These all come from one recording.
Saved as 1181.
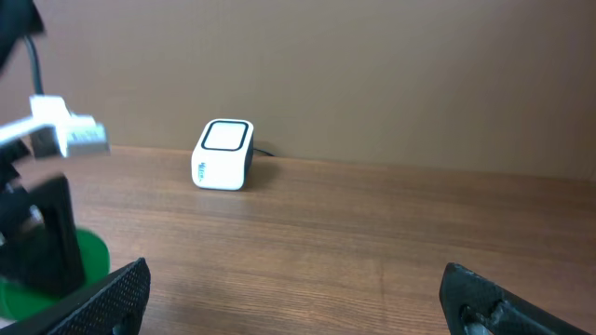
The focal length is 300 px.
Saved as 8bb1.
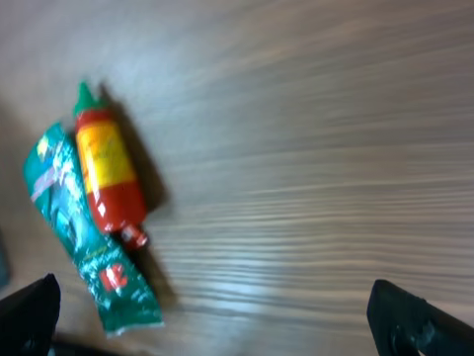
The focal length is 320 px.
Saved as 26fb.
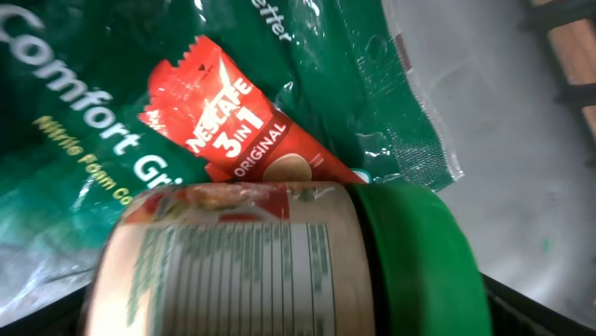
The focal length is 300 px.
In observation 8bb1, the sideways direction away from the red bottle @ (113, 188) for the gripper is right.
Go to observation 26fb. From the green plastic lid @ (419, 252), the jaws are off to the left as seen in the photo.
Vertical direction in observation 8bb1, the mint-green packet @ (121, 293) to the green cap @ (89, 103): up.
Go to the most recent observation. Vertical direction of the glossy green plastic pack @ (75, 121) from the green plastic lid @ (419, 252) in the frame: up
